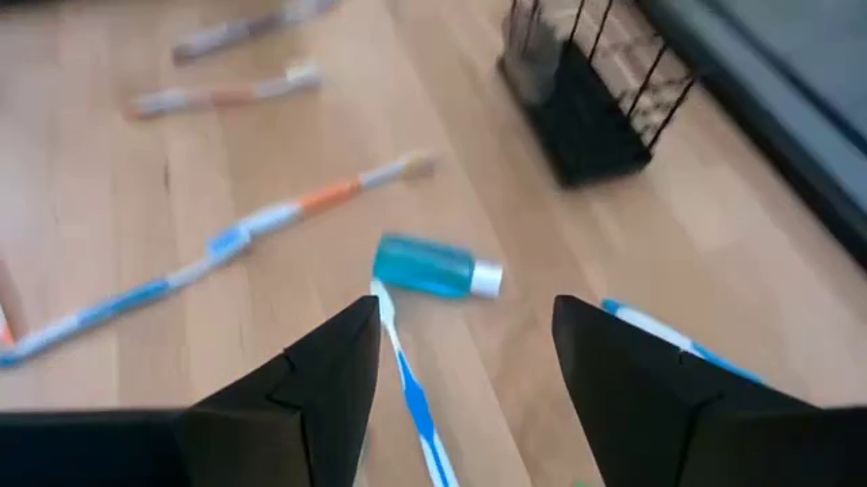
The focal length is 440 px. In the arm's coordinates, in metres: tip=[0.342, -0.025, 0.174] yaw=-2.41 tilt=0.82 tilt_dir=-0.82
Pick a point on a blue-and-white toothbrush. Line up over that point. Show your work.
Blue-and-white toothbrush: at (431, 441)
Going straight down, the gripper lands at: (456, 402)
Offset right in the picture ≈ -0.016 m
Offset up in the picture ≈ -0.024 m
Picture right, in the arm's axes = (cos(yaw), sin(yaw)) = (cos(-2.41), sin(-2.41)) = (-0.744, -0.668)
Picture up, in the arm's axes = (-sin(yaw), cos(yaw)) = (0.668, -0.744)
Move = offset right × picture right + offset up × picture up = -0.016 × (-0.744, -0.668) + (-0.024) × (0.668, -0.744) = (-0.004, 0.029) m
Goal = tip + move = (0.342, -0.025) + (-0.004, 0.029) = (0.338, 0.004) m
Distance to move = √((-0.004)² + 0.029²) = 0.029 m
Lined up to begin with (within 0.02 m)? 0.029 ≥ 0.02, so no
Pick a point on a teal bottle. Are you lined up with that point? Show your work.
Teal bottle: at (426, 265)
Going straight down, the gripper lands at: (456, 402)
Offset right in the picture ≈ -0.018 m
Offset up in the picture ≈ 0.089 m
Picture right, in the arm's axes = (cos(yaw), sin(yaw)) = (cos(-2.41), sin(-2.41)) = (-0.744, -0.668)
Picture up, in the arm's axes = (-sin(yaw), cos(yaw)) = (0.668, -0.744)
Move = offset right × picture right + offset up × picture up = -0.018 × (-0.744, -0.668) + 0.089 × (0.668, -0.744) = (0.073, -0.054) m
Goal = tip + move = (0.342, -0.025) + (0.073, -0.054) = (0.415, -0.079) m
Distance to move = √(0.073² + (-0.054)²) = 0.091 m
Lined up (within 0.02 m)? 0.091 ≥ 0.02, so no
